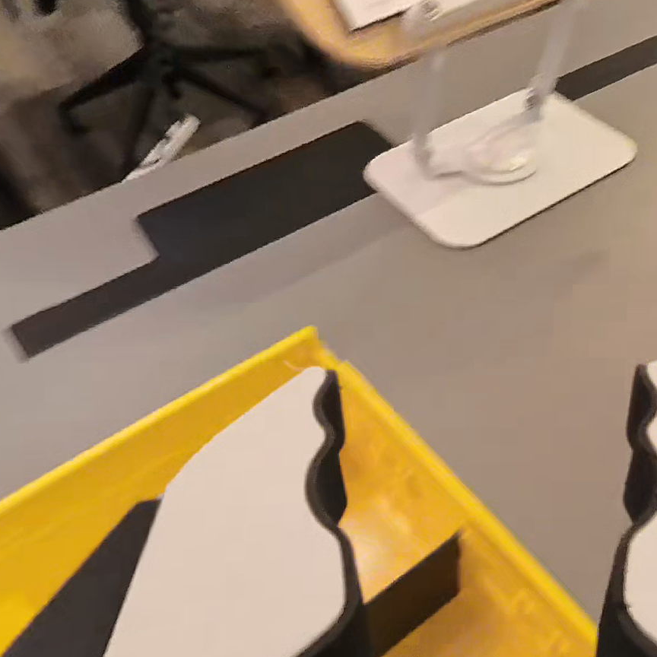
<question>Tell me how far into the scene pixel (631, 595) sits, measured from the camera. Report lengths in m. No need to be exact. Just the number.</question>
<answer>0.06</answer>
<question>Find the distance between pixel (437, 266) and pixel (189, 146). Report lengths in m. No need to be exact. Just the number.</question>
<answer>1.74</answer>
<question>pixel (420, 592) or pixel (111, 77) nearer to camera</question>
<answer>pixel (420, 592)</answer>
<question>Tell me if pixel (437, 266) is nearer to the camera than 0.23 m. Yes or no?</question>
<answer>No</answer>
